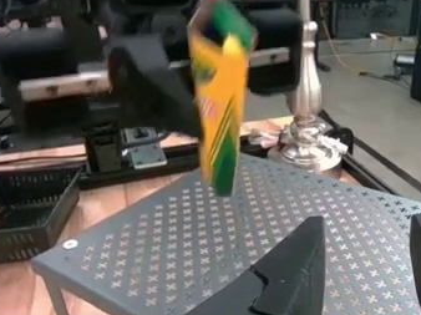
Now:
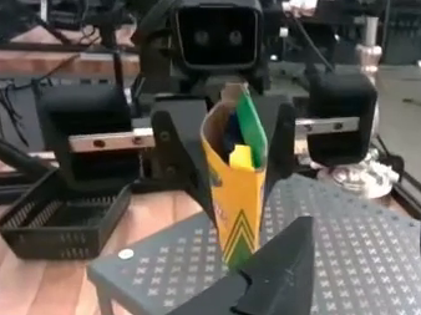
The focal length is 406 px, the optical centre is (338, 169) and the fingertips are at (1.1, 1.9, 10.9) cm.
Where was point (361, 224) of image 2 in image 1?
[318, 198]
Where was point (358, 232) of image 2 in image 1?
[315, 206]
